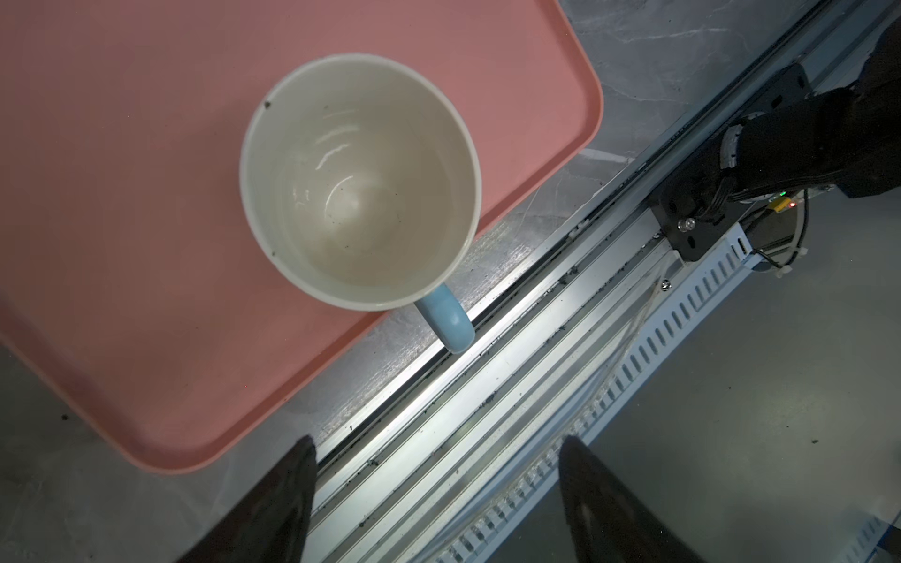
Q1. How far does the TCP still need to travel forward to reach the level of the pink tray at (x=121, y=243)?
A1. 10.9 cm.

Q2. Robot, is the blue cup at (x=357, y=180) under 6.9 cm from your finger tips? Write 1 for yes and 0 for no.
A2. 0

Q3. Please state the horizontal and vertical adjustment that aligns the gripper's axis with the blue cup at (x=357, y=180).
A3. Left 4.8 cm and up 4.9 cm.

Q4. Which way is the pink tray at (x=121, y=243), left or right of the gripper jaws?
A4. Left.

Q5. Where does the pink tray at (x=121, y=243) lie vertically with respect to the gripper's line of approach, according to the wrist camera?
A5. Up 2.2 cm.

